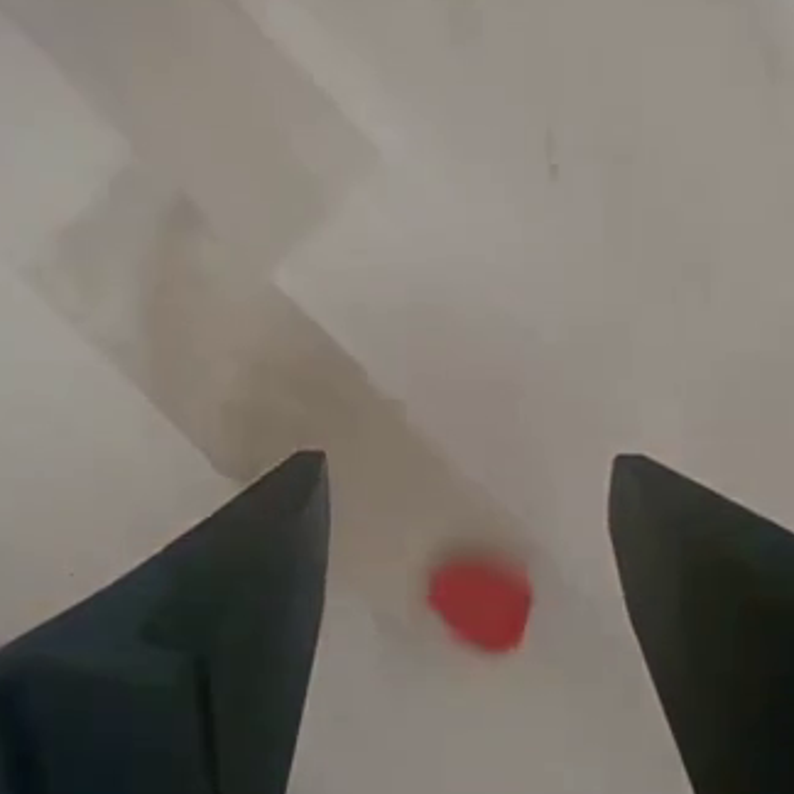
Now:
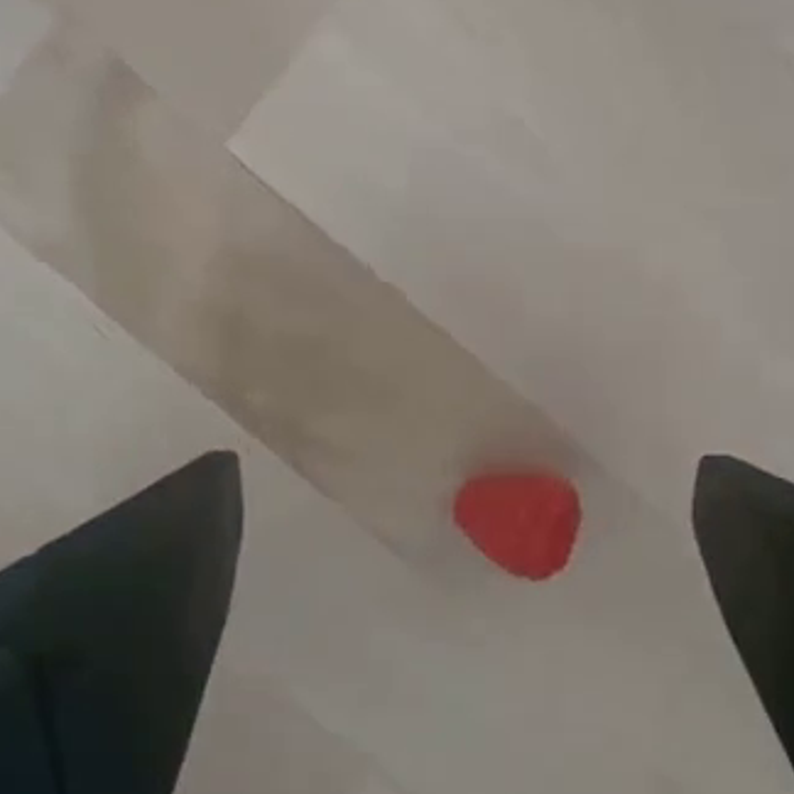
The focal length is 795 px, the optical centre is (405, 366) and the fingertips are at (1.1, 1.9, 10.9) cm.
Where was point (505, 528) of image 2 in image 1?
[470, 611]
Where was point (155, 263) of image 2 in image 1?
[195, 363]
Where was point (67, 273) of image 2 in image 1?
[118, 364]
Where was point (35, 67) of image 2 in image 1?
[111, 196]
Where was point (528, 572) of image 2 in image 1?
[487, 649]
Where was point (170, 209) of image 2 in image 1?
[214, 322]
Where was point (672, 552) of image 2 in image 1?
[605, 640]
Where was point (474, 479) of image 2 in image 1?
[445, 567]
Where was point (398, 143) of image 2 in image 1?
[410, 286]
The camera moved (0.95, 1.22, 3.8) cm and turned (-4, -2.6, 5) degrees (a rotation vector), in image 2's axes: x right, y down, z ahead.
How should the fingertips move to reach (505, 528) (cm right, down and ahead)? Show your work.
Same point in image 1: (470, 611)
Lens distortion: small
With the camera's turn undone = (470, 611) rotated by (4, 2.6, -5) degrees = (523, 545)
Disparity in x = 523 - 505 = 18 px
Pixels from centre = 523 - 405 = 118 px
Depth = (focal length * move right - pixels from centre * move ahead) / disparity = (795 * 0.95 - 118 * 3.8) / 18 = (755.25 - 448.4) / 18 = 306.85 / 18 = 17.0 cm
Right of the camera = (x - centre x) * depth / focal length = (505 - 405) * 17.0 / 795 = 2.1 cm
Down from the camera = (y - centre y) * depth / focal length = (528 - 366) * 17.0 / 795 = 3.5 cm
From the fingertips = (right, down, depth) - fingertips = (2.1, 3.5, 17.0) - (1.1, 1.9, 10.9) = (1.0, 1.6, 6.1) cm
Between the fingers? no
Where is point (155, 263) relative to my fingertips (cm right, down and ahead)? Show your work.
Same point in image 1: (195, 363)
Lens distortion: small
With the camera's turn undone = (195, 363) rotated by (4, 2.6, -5) degrees = (231, 324)
Disparity in x = 231 - 155 = 76 px
Pixels from centre = 231 - 405 = -174 px
Depth = (focal length * move right - pixels from centre * move ahead) / disparity = (795 * 0.95 - (-174) * 3.8) / 76 = (755.25 - (-661.2)) / 76 = 1416.45 / 76 = 18.6 cm
Right of the camera = (x - centre x) * depth / focal length = (155 - 405) * 18.6 / 795 = -5.8 cm
Down from the camera = (y - centre y) * depth / focal length = (263 - 366) * 18.6 / 795 = -2.4 cm
From the fingertips = (right, down, depth) - fingertips = (-5.8, -2.4, 18.6) - (1.1, 1.9, 10.9) = (-6.9, -4.3, 7.7) cm
Between the fingers? no
